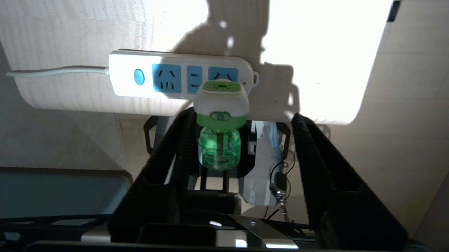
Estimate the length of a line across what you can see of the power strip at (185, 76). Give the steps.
Physical size: about 20.8 cm
Edge pixels: (109, 71), (258, 81)
Size in pixels = sqrt((258 - 109)^2 + (81 - 71)^2) = 149 px
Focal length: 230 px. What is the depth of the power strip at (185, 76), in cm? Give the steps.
Distance = focal length * physical size / size in pixels = 230 * 20.8 / 149 = 32.1 cm
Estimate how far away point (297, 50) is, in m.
0.307
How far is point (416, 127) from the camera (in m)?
1.142
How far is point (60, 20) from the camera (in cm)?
31.2
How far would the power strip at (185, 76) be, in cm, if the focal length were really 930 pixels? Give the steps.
Distance = focal length * physical size / size in pixels = 930 * 20.8 / 149 = 129.8 cm
